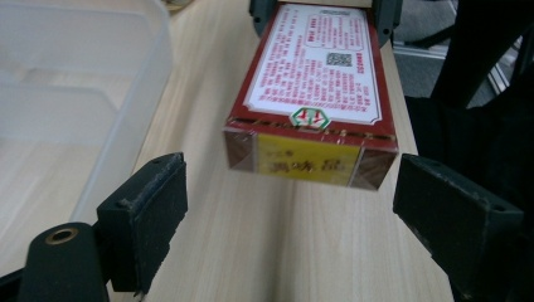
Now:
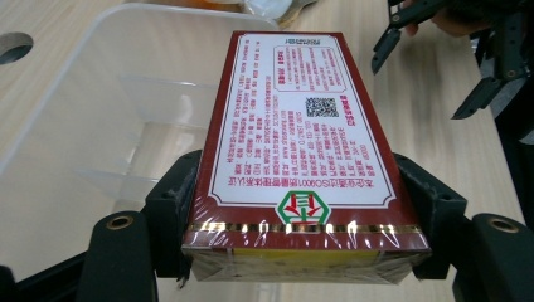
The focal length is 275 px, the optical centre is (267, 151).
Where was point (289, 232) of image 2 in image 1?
moved
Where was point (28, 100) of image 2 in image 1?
out of view
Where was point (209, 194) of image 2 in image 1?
moved
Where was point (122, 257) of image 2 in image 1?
on the gripper
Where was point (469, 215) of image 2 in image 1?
hidden
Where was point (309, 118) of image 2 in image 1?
moved
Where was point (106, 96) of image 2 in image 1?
out of view
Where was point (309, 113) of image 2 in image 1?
moved
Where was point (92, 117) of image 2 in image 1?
out of view
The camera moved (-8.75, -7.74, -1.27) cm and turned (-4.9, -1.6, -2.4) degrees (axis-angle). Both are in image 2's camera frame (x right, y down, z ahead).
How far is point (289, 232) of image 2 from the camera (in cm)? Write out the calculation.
In image 1: it moved, so can't triangulate
Depth by eye ≈ 6.3 cm
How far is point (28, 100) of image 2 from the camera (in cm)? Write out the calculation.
In image 1: out of view, so can't triangulate
Depth by eye ≈ 26.4 cm
